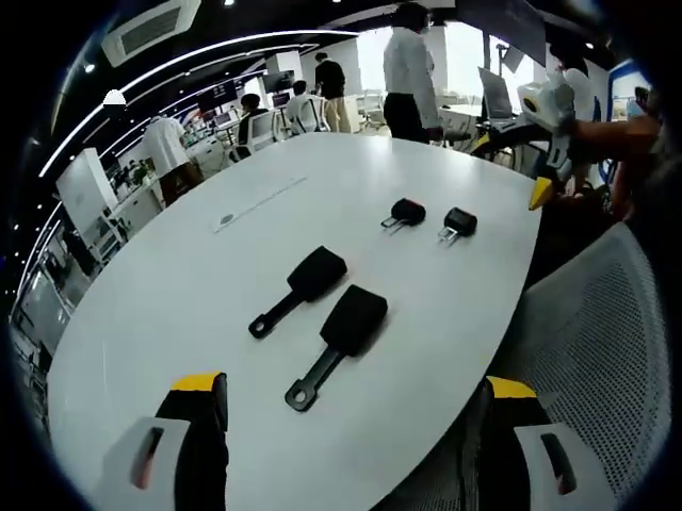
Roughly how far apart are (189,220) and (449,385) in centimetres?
69.2

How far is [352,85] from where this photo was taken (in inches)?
125.90

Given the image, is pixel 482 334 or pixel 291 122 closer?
pixel 482 334

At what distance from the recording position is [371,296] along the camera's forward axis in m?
0.248

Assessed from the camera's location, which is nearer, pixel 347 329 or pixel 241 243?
pixel 347 329

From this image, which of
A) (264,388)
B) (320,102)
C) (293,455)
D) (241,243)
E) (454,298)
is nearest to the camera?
(293,455)

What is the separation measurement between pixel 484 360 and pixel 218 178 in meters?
0.938

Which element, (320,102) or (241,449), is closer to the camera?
(241,449)

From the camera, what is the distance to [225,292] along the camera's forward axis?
315 mm

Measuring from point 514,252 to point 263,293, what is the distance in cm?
39.7

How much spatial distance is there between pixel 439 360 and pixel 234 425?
0.784 ft

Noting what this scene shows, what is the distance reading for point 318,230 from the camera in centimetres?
38.6

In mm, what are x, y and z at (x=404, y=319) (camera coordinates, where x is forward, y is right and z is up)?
(255, 62, -59)

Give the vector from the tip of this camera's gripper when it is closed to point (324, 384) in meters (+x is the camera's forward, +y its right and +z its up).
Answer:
(0.098, -0.032, -0.062)

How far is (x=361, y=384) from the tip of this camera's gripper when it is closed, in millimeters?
112

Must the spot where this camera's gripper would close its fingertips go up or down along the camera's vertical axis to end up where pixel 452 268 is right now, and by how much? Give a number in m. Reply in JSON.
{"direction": "up", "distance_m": 0.060}

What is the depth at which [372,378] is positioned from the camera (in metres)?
0.214

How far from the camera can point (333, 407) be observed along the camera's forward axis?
0.197 meters

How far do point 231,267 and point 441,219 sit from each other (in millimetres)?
375

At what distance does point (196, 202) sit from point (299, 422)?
713mm

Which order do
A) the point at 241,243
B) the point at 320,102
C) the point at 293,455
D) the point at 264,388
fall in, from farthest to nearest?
the point at 320,102 → the point at 241,243 → the point at 264,388 → the point at 293,455

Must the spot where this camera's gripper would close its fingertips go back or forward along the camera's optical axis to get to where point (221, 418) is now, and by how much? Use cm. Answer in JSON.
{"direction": "back", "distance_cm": 5.1}

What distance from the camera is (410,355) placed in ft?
0.741

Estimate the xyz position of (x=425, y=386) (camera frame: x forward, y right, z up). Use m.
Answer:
(0.199, 0.076, -0.119)

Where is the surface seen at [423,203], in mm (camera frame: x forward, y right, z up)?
(409, 140, 128)

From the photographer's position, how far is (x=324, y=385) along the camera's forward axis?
8.40 inches

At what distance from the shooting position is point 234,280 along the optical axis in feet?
1.081
